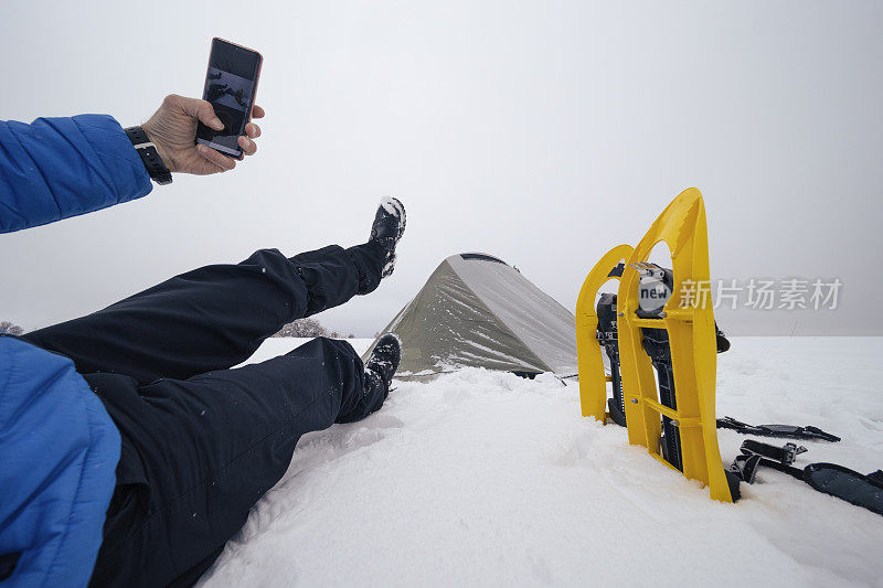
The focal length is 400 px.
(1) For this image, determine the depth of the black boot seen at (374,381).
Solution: 98.6 centimeters.
